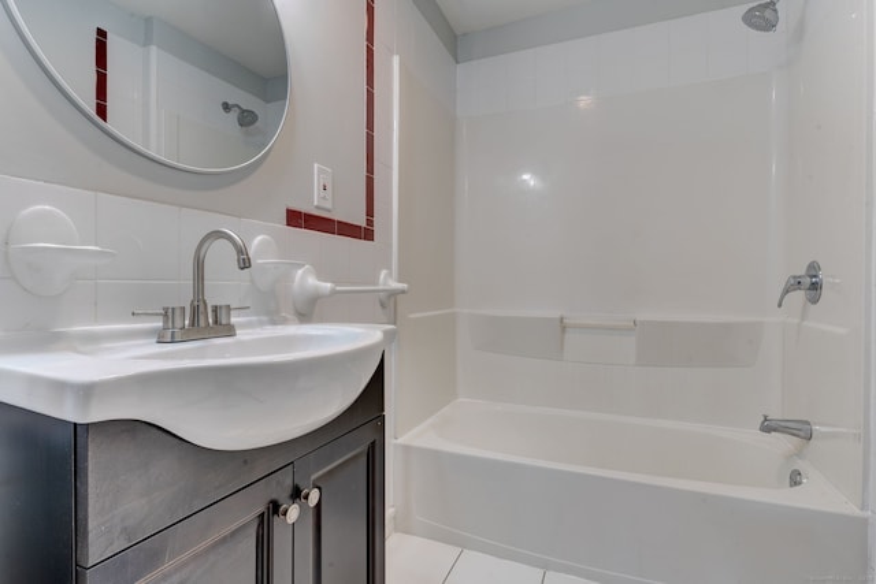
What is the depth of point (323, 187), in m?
1.247
